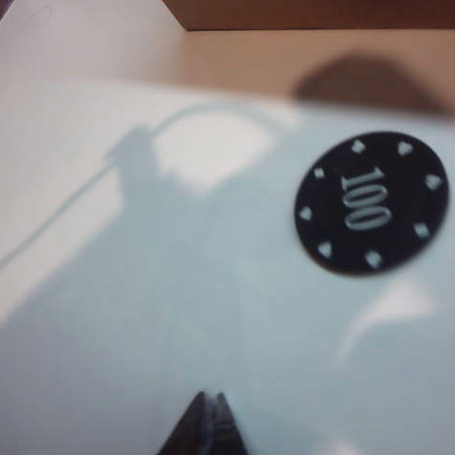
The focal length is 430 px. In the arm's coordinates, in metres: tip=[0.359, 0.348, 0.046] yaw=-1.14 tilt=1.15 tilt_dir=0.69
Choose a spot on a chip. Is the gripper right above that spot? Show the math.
Chip: pixel (371, 201)
Spot straight below the gripper: (242, 403)
Offset right in the image: about 0.038 m
Offset up in the image: about 0.045 m
Image right, in the arm's axes = (cos(yaw), sin(yaw)) = (cos(-1.14), sin(-1.14)) = (0.418, -0.909)
Image up, in the arm's axes = (-sin(yaw), cos(yaw)) = (0.909, 0.418)
Move = offset right * image right + offset up * image up = 0.038 * (0.418, -0.909) + 0.045 * (0.909, 0.418) = (0.057, -0.016) m
New position = tip + move = (0.359, 0.348) + (0.057, -0.016) = (0.416, 0.332) m
Length of the move = sqrt(0.057^2 + (-0.016)^2) = 0.059 m
Lined up (within 0.02 m)? 0.059 >= 0.02, so no
